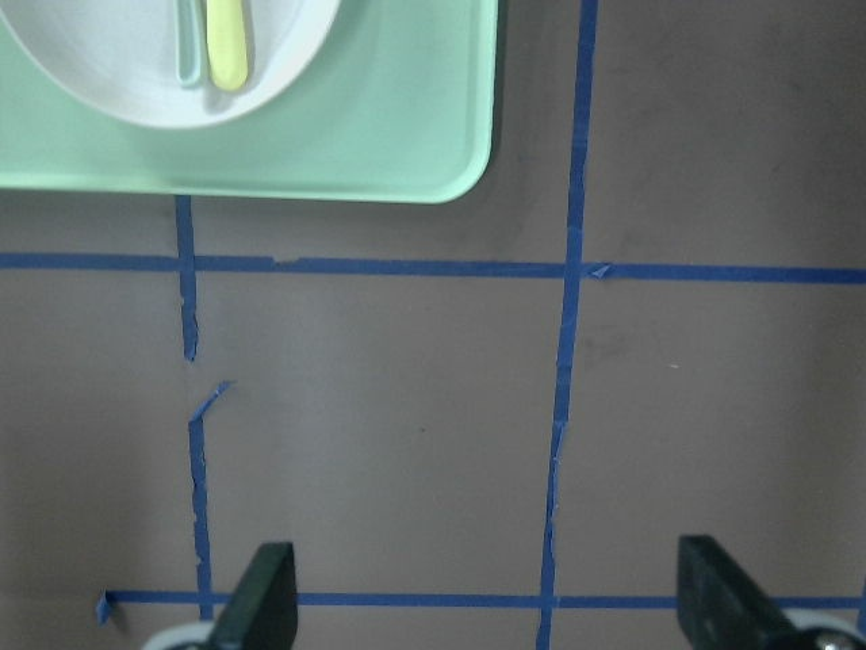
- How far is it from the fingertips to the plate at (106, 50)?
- It measures 14.3 in.
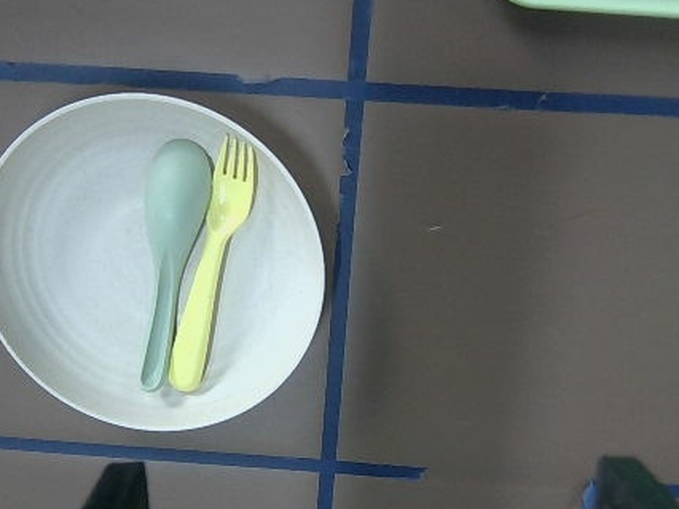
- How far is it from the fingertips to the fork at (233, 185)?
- It measures 10.9 in.
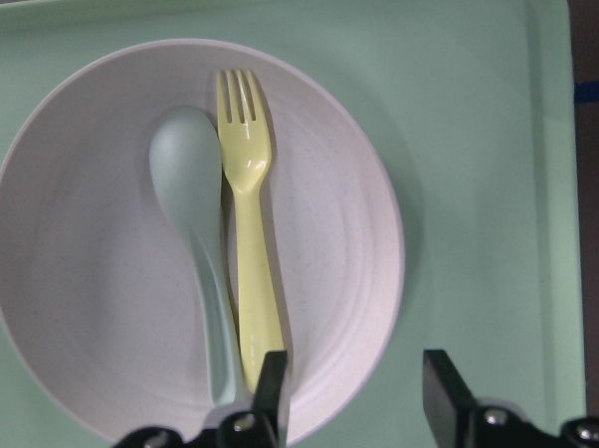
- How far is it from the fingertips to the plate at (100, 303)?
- It measures 5.9 in.
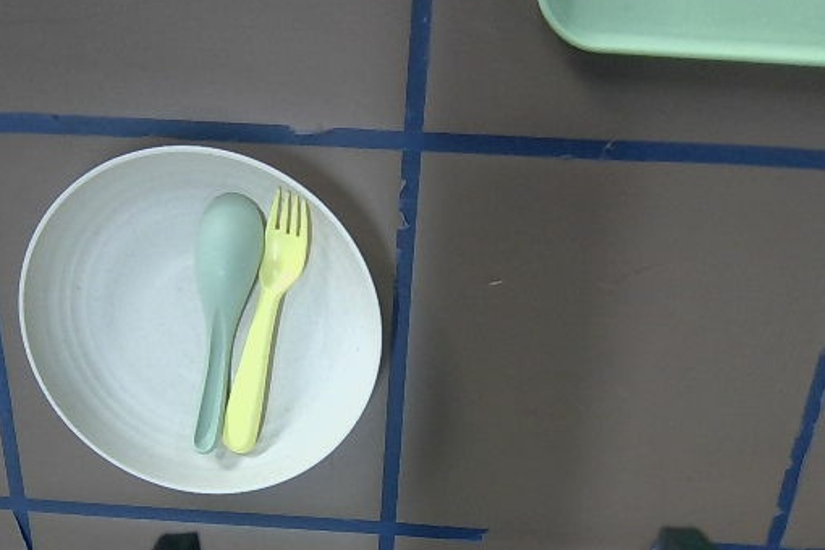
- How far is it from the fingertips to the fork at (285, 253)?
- It measures 10.6 in.
